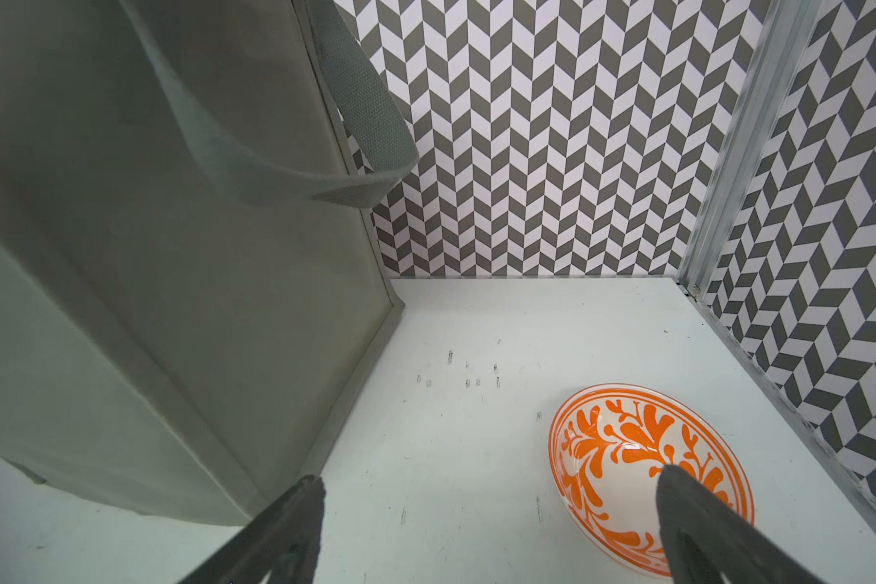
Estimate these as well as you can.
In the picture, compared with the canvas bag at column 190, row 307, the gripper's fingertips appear lower.
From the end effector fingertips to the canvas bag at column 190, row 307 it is 16 cm.
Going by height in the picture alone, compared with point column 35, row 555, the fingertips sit higher.
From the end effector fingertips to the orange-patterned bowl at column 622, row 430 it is 23 cm.
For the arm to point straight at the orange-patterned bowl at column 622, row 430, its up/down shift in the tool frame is 13 cm down.
